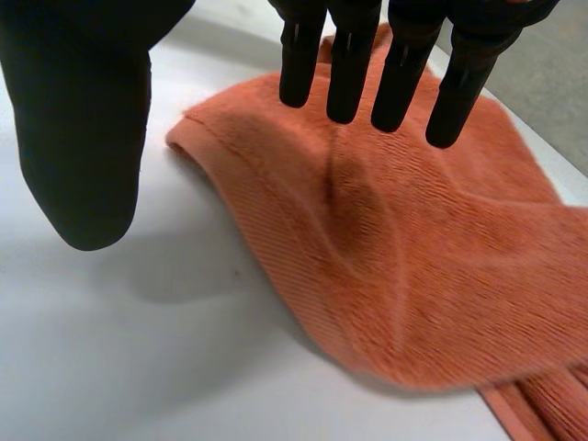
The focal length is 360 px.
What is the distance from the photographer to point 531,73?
67.2 centimetres

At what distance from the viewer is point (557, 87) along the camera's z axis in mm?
636

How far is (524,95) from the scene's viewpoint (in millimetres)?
682

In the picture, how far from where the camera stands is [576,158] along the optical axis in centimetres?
61.2

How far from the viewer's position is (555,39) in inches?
25.21

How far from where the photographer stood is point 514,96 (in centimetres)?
69.6

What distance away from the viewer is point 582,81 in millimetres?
607
